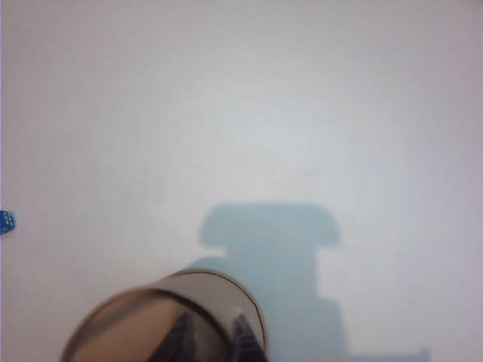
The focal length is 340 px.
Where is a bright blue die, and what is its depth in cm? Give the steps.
Location: (6, 222)
Edges: (8, 211), (8, 232)
Apparent size = 232 - 211 = 21 px
Actual size ≈ 1.3 cm
Distance from the camera = focal length × actual size / apparent size = 340 × 1.3 / 21 = 21.0 cm
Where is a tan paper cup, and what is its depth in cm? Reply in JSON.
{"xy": [144, 320], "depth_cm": 10.5}
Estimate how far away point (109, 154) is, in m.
0.239
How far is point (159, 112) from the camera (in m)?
0.249
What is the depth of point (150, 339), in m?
0.102
